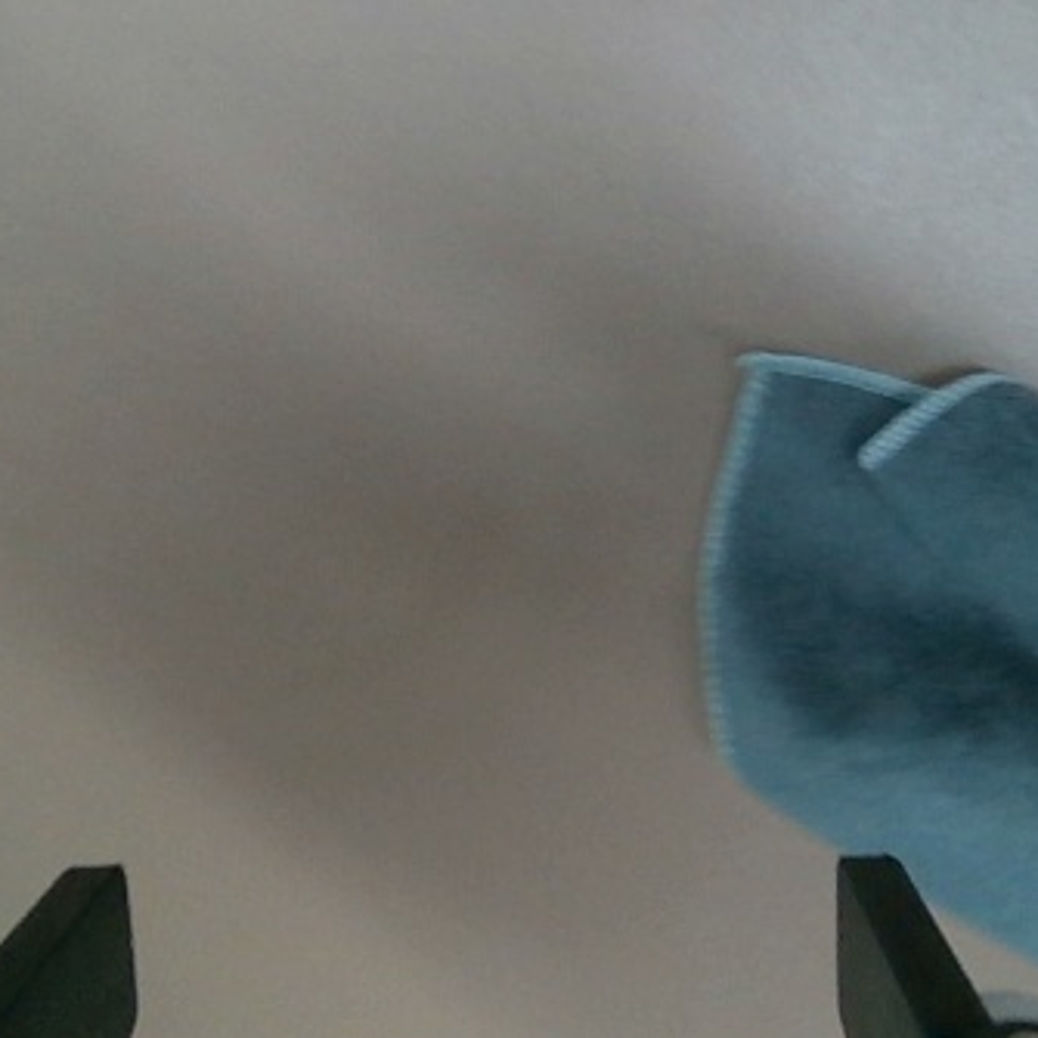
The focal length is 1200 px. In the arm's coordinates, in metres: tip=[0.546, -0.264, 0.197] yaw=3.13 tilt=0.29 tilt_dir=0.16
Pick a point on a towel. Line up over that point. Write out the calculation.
Towel: pixel (1011, 642)
Where the gripper would land: (716, 532)
Error right in the picture ≈ 0.081 m
Error up in the picture ≈ -0.020 m
Picture right, in the arm's axes = (cos(yaw), sin(yaw)) = (cos(3.13), sin(3.13)) = (-1.000, 0.012)
Picture up, in the arm's axes = (-sin(yaw), cos(yaw)) = (-0.012, -1.000)
Move = error right · picture right + error up · picture up = 0.081 · (-1.000, 0.012) + (-0.020) · (-0.012, -1.000) = (-0.081, 0.021) m
New position = tip + move = (0.546, -0.264) + (-0.081, 0.021) = (0.465, -0.243) m
Distance to move = √((-0.081)² + 0.021²) = 0.084 m
Lined up before the move (within 0.02 m)? 0.084 ≥ 0.02, so no
